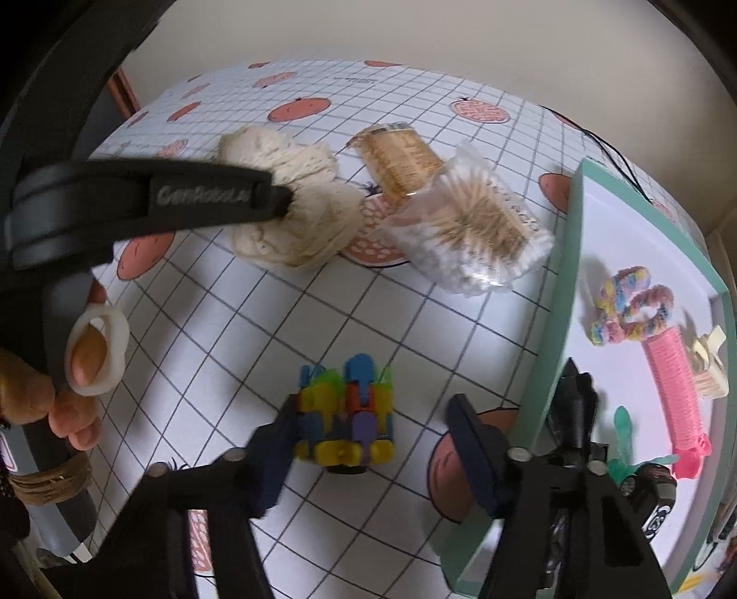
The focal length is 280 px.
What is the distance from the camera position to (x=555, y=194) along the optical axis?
0.581 feet

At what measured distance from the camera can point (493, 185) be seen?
13.1 cm

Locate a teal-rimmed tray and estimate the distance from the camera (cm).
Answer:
[569,277], 12.4 cm

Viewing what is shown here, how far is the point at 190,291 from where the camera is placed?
0.154m

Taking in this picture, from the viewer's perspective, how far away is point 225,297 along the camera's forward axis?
0.494 ft

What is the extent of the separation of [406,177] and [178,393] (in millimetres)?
184

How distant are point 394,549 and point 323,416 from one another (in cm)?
7.5

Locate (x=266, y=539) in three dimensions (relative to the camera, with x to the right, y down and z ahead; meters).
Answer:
(-0.052, 0.104, 0.101)

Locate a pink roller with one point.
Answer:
[673, 387]

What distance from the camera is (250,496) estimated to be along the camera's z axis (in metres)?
0.060

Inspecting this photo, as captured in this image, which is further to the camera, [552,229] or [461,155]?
[552,229]

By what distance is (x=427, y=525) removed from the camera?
104 millimetres

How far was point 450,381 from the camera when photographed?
0.129 metres

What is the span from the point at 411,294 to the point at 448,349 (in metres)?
0.034

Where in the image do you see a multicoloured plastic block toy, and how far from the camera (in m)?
(346,415), 0.099 m

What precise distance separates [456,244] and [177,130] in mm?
434

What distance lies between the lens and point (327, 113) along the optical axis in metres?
0.228

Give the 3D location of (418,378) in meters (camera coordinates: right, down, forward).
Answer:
(0.021, 0.025, 0.130)

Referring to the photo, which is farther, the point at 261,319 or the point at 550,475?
the point at 261,319

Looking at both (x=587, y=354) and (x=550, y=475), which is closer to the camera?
(x=550, y=475)
